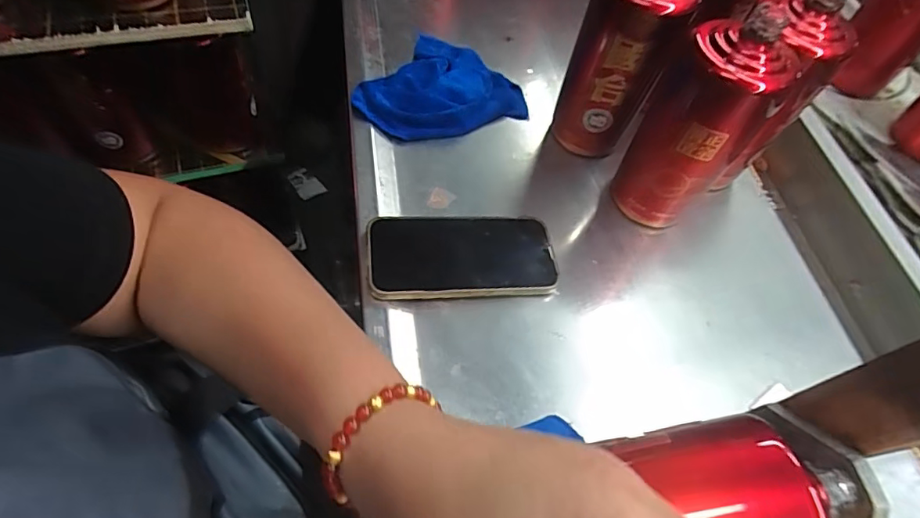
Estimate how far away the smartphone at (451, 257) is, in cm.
44.6
